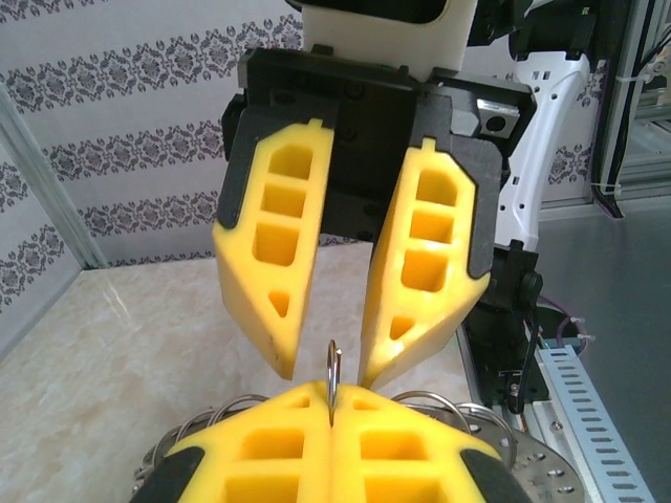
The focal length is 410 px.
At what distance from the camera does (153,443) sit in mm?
481

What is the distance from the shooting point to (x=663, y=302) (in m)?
0.517

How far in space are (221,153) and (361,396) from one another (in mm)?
726

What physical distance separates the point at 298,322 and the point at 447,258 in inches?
1.56

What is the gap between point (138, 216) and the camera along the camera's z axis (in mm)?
844

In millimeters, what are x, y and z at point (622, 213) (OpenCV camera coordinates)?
(490, -70, 680)

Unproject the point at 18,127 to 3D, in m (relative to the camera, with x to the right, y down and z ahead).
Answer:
(-0.562, -0.231, 0.738)

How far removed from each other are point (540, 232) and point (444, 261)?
2.172ft

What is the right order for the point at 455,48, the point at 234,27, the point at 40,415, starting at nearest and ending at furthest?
the point at 455,48 < the point at 40,415 < the point at 234,27

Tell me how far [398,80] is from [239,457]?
0.362 feet

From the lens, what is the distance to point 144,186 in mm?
801

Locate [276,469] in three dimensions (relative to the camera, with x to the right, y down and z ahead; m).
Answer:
(-0.008, 0.032, 0.060)

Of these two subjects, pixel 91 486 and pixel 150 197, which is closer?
pixel 91 486

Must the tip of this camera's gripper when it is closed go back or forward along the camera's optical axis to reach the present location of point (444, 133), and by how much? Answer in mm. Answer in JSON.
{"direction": "forward", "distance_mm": 21}

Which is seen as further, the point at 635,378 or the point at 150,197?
the point at 150,197

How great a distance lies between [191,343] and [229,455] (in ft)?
1.929

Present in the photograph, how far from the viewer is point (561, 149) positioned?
68.4 centimetres

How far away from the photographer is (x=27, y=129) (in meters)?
0.749

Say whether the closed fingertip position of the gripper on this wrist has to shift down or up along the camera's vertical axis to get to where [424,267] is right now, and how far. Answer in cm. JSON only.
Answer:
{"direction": "up", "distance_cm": 3.1}

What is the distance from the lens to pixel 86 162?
2.564ft

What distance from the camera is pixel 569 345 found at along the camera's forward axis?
0.490 meters

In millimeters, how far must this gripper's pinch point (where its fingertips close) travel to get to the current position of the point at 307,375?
448

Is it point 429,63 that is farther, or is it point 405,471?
point 429,63

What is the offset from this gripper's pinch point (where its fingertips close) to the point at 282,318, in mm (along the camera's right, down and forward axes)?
(-12, -19, 6)

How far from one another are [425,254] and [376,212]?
0.057 m

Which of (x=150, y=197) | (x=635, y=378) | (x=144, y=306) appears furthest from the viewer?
(x=150, y=197)

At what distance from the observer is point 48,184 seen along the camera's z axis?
80.0 cm
